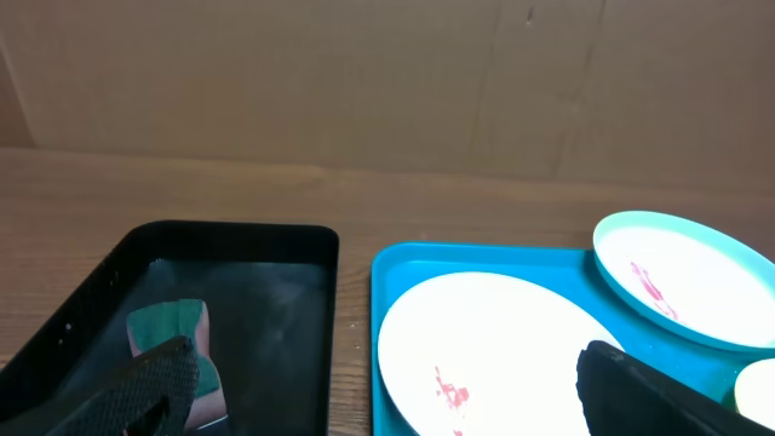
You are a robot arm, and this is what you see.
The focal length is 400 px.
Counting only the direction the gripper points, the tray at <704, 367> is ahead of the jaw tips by 15.9 cm.
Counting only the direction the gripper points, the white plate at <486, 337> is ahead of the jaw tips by 17.4 cm.
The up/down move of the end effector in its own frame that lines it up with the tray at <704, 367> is 17.4 cm down.
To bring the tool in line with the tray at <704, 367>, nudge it right.
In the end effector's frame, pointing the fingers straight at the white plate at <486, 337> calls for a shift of 7.9 cm to the right and 15.5 cm down.
